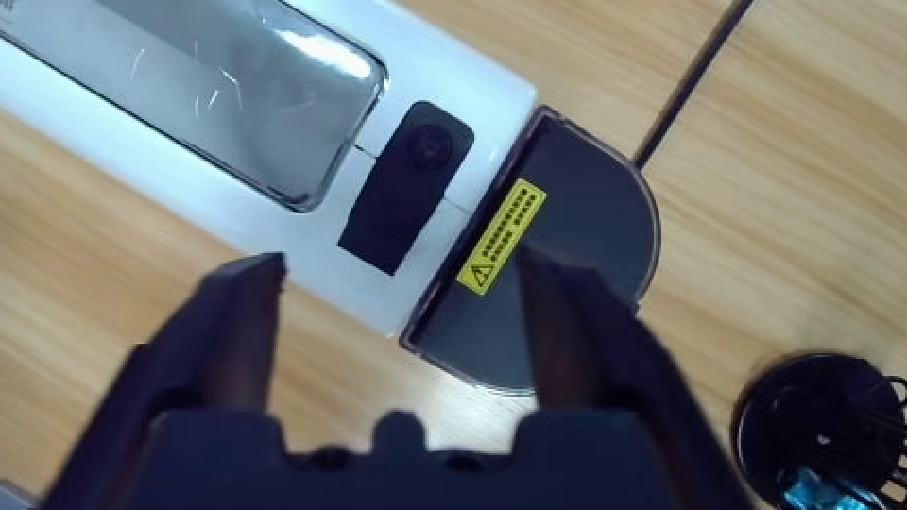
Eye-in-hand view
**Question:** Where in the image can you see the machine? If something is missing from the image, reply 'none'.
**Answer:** (159, 55)

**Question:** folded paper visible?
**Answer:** No

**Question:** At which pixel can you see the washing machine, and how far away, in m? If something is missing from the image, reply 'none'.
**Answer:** none

